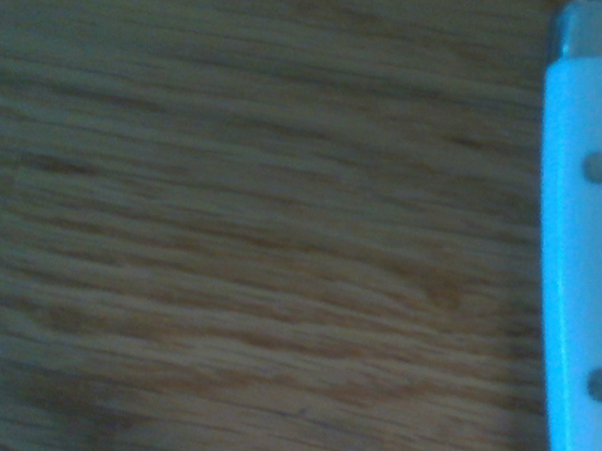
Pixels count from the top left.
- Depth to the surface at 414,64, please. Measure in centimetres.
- 16.4 centimetres
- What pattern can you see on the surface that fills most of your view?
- Streaky brown wood grain
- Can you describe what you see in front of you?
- I see a brown wooden surface filling most of the view, with nothing resting on its left or middle. Along the right edge is part of a long, pale white-blue object that looks like a handle, with two grey round spots like rivets and a metallic piece at its top. The rest of that object is cut off by the edge of the photo.
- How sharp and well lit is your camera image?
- The image is dim and somewhat blurry, with a bluish tint on the brightest area.
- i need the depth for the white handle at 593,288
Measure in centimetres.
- 13.9 centimetres
